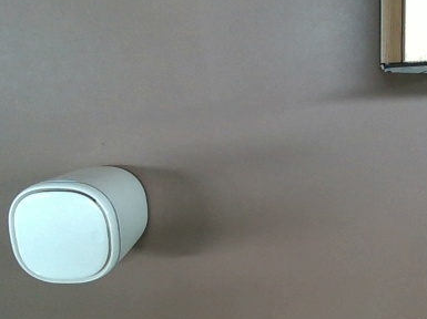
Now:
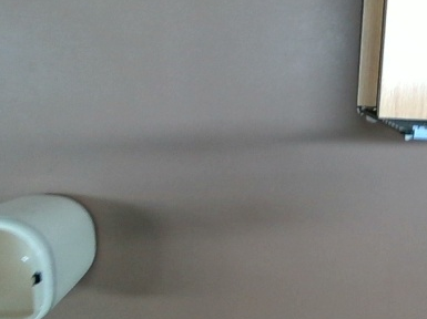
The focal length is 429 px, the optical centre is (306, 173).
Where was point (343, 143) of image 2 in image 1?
[369, 100]
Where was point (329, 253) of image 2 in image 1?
[363, 205]
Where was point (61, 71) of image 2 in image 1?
[108, 52]
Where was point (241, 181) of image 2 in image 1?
[277, 142]
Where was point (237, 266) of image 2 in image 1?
[278, 223]
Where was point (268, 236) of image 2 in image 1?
[305, 193]
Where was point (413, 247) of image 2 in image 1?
out of view
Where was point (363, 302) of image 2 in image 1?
[397, 251]
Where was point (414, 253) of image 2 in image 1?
out of view
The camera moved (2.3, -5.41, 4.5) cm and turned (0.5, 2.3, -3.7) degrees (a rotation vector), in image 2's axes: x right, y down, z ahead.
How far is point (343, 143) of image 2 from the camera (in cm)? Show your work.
Match in image 1: (369, 100)
Lens distortion: small
Corrected for the turn = (369, 100) rotated by (-0.5, -2.3, 3.7) degrees = (356, 108)
Parallax in y = 108 − 143 = -35 px
Pixels from centre = 108 − 173 = -65 px
Depth = (focal length × move down − pixels from centre × move ahead) / parallax = (429 × (-5.41) − (-65) × 4.5) / (-35) = (-2320.89 − (-292.5)) / (-35) = -2028.39 / (-35) = 58.0 cm
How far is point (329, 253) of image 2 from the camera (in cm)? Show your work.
Match in image 1: (363, 205)
Lens distortion: small
Corrected for the turn = (363, 205) rotated by (-0.5, -2.3, 3.7) degrees = (343, 212)
Parallax in y = 212 − 253 = -41 px
Pixels from centre = 212 − 173 = 39 px
Depth = (focal length × move down − pixels from centre × move ahead) / parallax = (429 × (-5.41) − 39 × 4.5) / (-41) = (-2320.89 − 175.5) / (-41) = -2496.39 / (-41) = 60.9 cm
